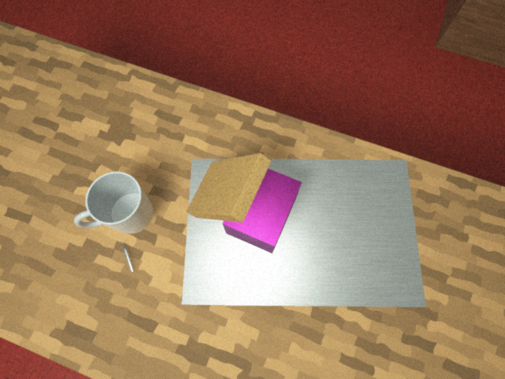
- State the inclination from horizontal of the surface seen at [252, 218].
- 0°
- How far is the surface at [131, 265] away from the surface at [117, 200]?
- 11.5 cm
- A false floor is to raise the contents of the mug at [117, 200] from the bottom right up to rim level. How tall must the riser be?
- 8.3 cm
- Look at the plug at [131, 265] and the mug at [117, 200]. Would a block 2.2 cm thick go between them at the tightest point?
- no
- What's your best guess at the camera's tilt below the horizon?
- 71°
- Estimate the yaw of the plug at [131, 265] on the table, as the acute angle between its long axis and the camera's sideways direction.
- 66°
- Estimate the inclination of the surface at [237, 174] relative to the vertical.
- 38°
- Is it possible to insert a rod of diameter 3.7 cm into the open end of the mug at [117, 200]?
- yes
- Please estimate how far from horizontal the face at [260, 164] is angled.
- 37°
